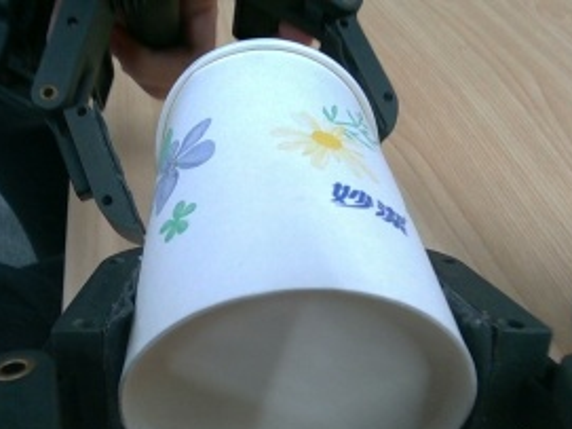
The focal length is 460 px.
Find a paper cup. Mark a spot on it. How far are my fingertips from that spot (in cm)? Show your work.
Where the fingertips would meet: pixel (271, 279), depth ≈ 11.2 cm
Paper cup: pixel (300, 379), depth ≈ 7.1 cm
Ahead = object depth − fingertip depth = 7.1 − 11.2 = -4.1 cm
Right of the fingertips ≈ 0.1 cm
Down from the fingertips ≈ 1.3 cm
Straight-line distance = √(ahead² + right² + down²) = √((-4.1)² + 0.1² + 1.3²) = 4.3 cm
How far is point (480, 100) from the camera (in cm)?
31.5
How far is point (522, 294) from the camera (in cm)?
22.3
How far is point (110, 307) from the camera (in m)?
0.072
